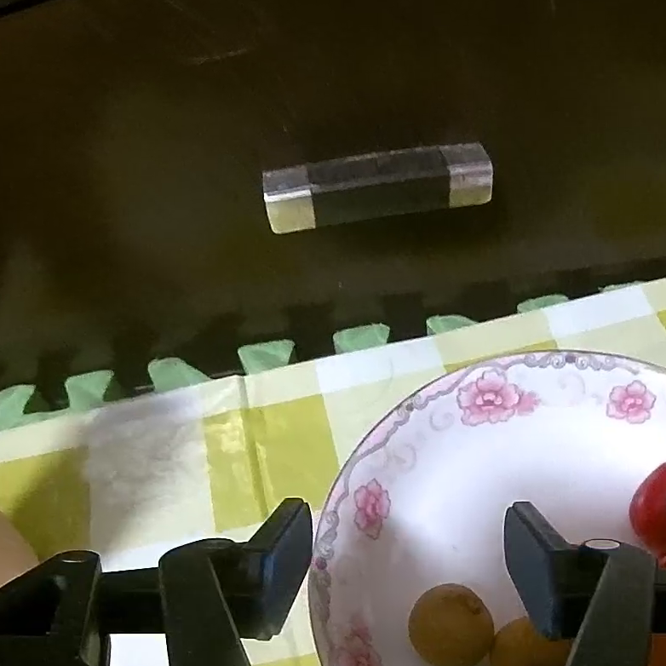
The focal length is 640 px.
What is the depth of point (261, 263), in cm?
26.9
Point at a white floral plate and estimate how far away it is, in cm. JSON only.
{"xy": [567, 433], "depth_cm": 25.0}
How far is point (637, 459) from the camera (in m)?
0.243
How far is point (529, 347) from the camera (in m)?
0.294
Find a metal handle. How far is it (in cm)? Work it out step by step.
Location: (421, 179)
Edge pixels: (264, 202), (493, 169)
Size in pixels = √((493 - 264)² + (202 - 169)²) = 231 px
Physical size ≈ 8.9 cm
Distance = focal length · physical size / size in pixels = 640 · 8.9 / 231 = 24.7 cm
